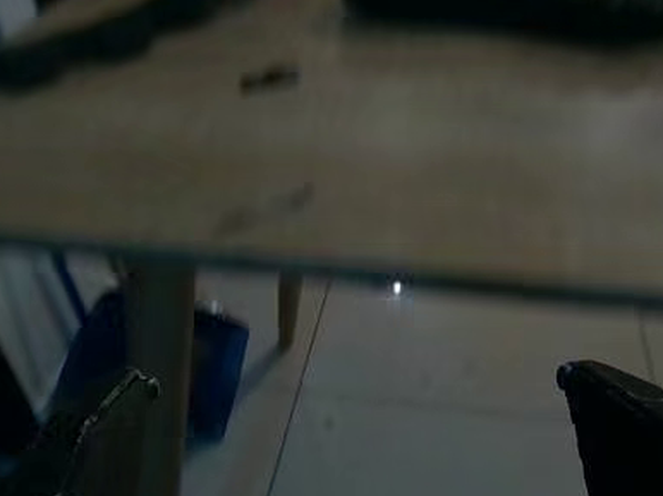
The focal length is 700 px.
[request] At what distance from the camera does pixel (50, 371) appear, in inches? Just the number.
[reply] 41.1
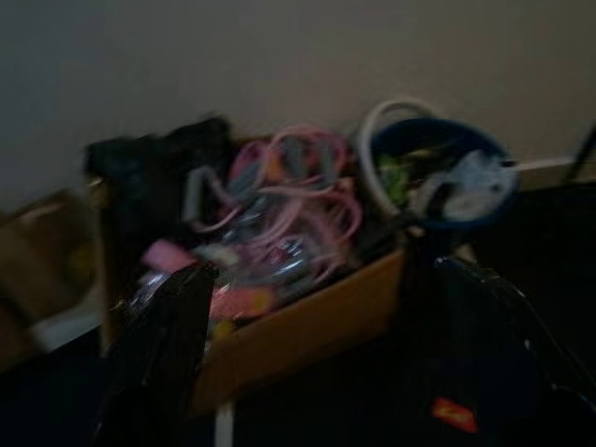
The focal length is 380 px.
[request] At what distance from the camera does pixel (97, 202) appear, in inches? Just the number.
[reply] 27.9
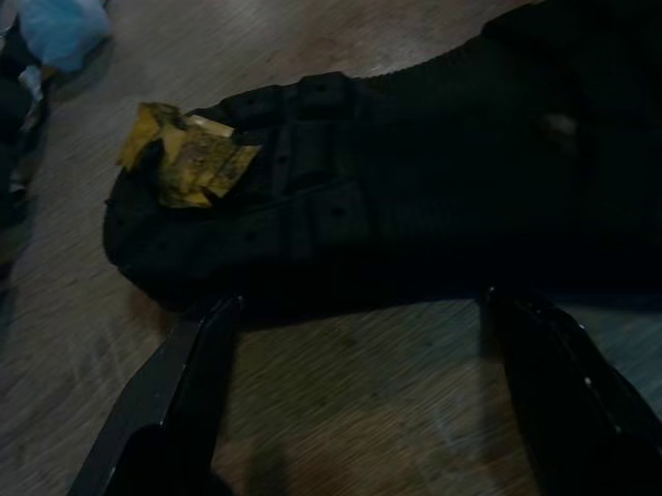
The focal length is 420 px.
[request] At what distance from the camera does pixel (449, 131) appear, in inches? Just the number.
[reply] 4.6
